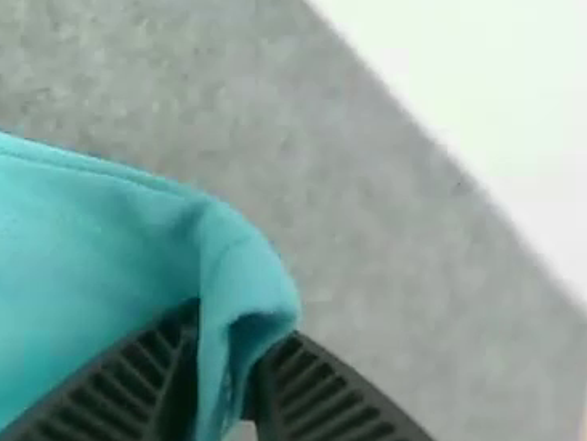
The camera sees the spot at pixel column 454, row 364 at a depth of 42.2 centimeters.
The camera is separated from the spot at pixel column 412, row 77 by 40.5 centimeters.
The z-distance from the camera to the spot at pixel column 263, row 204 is 33.8 centimeters.
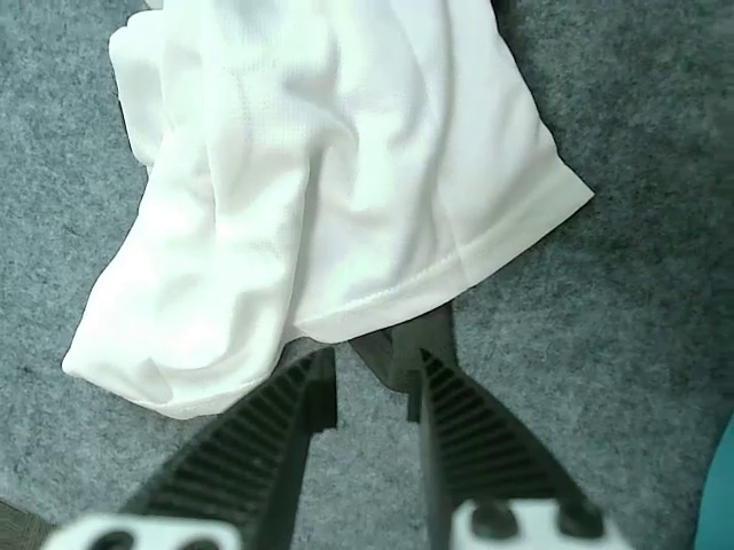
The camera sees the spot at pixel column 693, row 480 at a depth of 22.7 centimeters.
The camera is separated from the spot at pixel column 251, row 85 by 18.0 centimeters.
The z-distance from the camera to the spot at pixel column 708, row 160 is 21.6 centimeters.
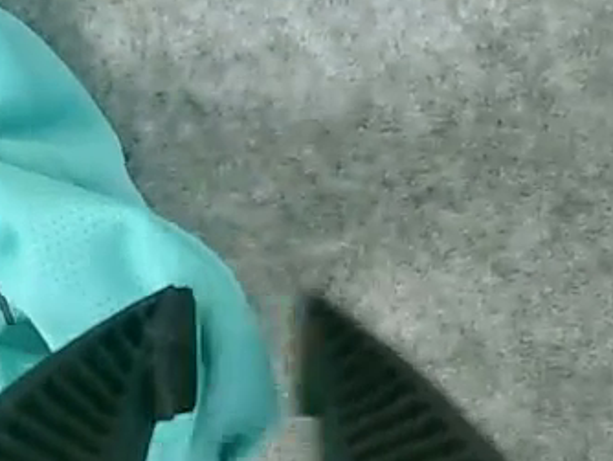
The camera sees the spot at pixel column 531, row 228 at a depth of 19.6 centimeters.
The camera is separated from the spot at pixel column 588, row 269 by 20.2 centimeters.
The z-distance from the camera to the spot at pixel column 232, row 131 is 17.9 centimeters.
